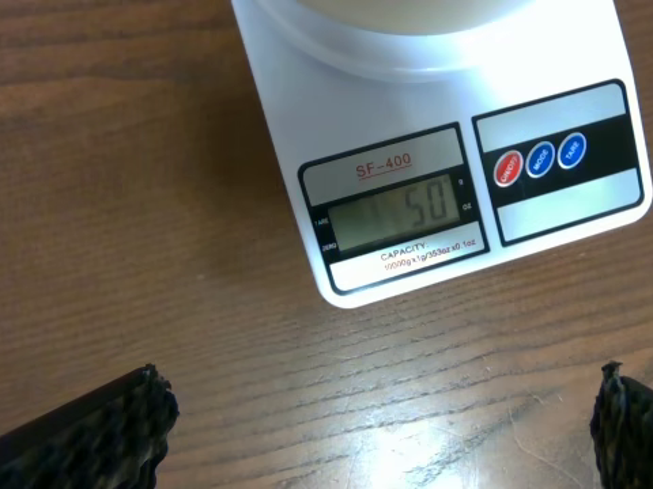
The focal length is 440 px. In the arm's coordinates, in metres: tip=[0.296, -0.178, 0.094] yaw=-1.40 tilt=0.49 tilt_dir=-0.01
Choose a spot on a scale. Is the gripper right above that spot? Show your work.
Scale: at (457, 137)
Where the gripper would land: (362, 327)
Gap right in the image ≈ 0.037 m
Gap up in the image ≈ 0.080 m
Image right, in the arm's axes = (cos(yaw), sin(yaw)) = (cos(-1.40), sin(-1.40)) = (0.170, -0.985)
Image up, in the arm's axes = (-sin(yaw), cos(yaw)) = (0.985, 0.170)
Move = gap right × image right + gap up × image up = 0.037 × (0.170, -0.985) + 0.080 × (0.985, 0.170) = (0.085, -0.023) m
Target = tip + move = (0.296, -0.178) + (0.085, -0.023) = (0.381, -0.201) m
Distance to move = √(0.085² + (-0.023)²) = 0.088 m
Lined up (within 0.02 m)? 0.088 ≥ 0.02, so no
